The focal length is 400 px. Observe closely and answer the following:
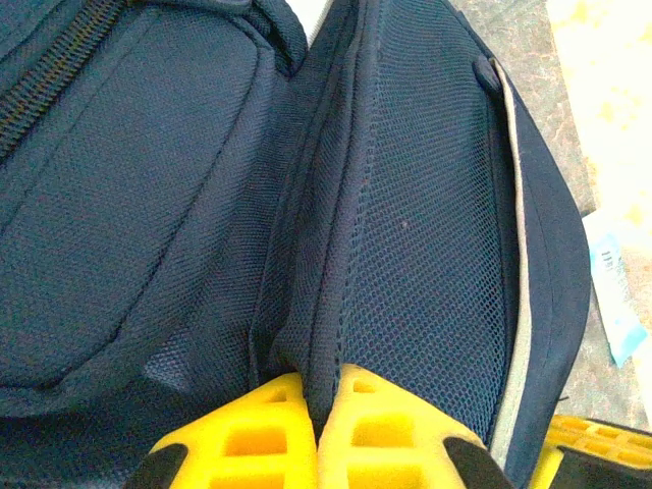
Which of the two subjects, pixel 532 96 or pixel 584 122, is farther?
pixel 584 122

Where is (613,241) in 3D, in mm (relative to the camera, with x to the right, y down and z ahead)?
(345, -4, 468)

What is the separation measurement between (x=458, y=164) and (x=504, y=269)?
0.04 meters

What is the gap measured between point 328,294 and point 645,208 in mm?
605

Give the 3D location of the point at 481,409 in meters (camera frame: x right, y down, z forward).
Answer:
(0.046, 0.047, 0.115)

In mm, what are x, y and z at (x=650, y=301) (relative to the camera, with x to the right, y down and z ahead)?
(434, 73, 522)

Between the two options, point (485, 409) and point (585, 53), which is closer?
point (485, 409)

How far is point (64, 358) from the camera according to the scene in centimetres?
9.3

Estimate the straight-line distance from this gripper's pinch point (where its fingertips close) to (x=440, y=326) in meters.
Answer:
0.04

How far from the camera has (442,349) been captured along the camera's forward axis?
0.12m

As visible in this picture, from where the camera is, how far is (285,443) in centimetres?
6.6

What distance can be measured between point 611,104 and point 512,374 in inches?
22.36

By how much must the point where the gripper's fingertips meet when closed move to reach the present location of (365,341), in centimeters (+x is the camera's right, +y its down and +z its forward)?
(1.0, -1.0, 0.9)

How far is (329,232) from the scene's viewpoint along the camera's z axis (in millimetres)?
92

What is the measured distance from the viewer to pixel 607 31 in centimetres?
52.2

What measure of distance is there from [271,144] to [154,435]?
0.10 meters

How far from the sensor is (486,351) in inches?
4.82

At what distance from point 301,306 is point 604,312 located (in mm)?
499

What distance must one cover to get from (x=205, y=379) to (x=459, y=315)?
77mm

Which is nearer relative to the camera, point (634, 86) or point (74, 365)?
point (74, 365)

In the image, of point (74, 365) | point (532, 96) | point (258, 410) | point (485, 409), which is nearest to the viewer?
point (258, 410)

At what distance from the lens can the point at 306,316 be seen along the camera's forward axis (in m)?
0.09

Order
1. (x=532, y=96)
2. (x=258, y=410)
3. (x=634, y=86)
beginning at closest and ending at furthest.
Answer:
(x=258, y=410), (x=532, y=96), (x=634, y=86)

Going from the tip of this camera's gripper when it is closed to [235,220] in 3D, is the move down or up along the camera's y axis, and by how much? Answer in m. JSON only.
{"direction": "up", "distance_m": 0.043}

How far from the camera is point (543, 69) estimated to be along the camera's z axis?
1.573 feet

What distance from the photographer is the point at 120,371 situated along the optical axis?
0.10m

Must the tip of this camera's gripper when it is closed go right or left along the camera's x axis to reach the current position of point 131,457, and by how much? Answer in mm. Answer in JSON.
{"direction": "left", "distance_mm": 47}
